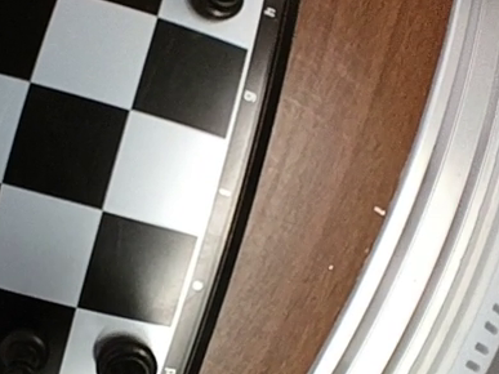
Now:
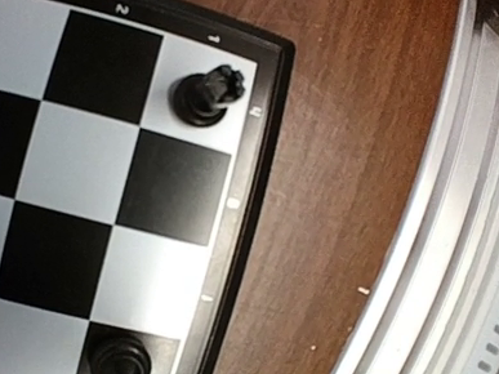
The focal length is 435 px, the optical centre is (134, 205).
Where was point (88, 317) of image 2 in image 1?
[101, 207]
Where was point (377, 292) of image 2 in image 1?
[392, 215]
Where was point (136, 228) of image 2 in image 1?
[152, 114]
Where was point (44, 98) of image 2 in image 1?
out of view
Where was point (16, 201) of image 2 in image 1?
[31, 84]
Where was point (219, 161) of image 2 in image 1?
[235, 55]
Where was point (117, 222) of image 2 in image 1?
[134, 107]
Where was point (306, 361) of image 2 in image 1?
[324, 282]
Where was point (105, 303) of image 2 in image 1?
[119, 193]
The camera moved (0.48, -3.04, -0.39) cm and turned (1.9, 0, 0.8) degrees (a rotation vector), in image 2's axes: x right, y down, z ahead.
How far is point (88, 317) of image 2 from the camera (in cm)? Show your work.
In image 1: (101, 207)
Lens distortion: small
Corrected for the turn = (101, 207) rotated by (-1.9, 0, -0.8) degrees = (101, 222)
Shift in y = 222 - 317 = -95 px
Pixels from centre = 222 - 205 = 17 px
Depth = (focal length * move down - pixels from centre * move ahead) / shift = (435 * (-3.04) - 17 * (-0.39)) / (-95) = (-1322.4 - (-6.63)) / (-95) = -1315.77 / (-95) = 13.9 cm
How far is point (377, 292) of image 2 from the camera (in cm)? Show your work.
In image 1: (392, 215)
Lens distortion: too large to triangulate
Estimated depth ~ 16.9 cm
